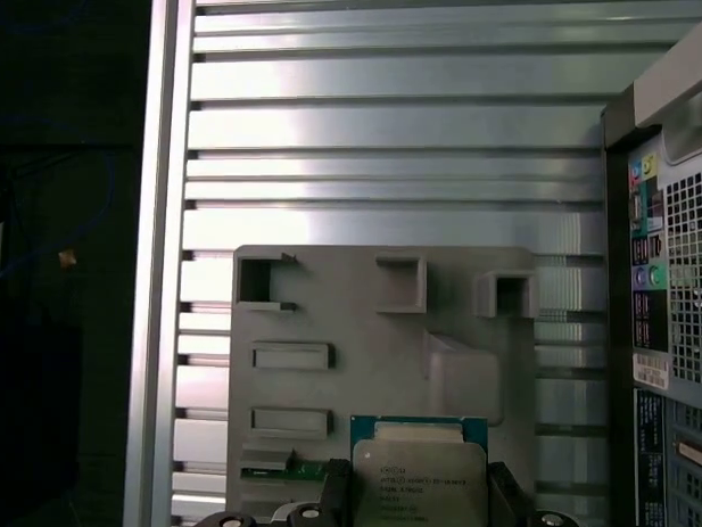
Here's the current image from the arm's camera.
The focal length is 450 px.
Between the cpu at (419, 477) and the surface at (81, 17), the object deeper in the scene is the surface at (81, 17).
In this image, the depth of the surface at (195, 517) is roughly 328 mm.
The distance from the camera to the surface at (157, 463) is 334 mm.
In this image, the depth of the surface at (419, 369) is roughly 316 mm.
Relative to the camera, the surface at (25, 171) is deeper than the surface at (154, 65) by 901 mm.
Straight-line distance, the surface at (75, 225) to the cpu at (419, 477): 1365 mm.
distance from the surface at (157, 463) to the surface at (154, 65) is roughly 309 mm
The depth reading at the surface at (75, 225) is 1237 mm.
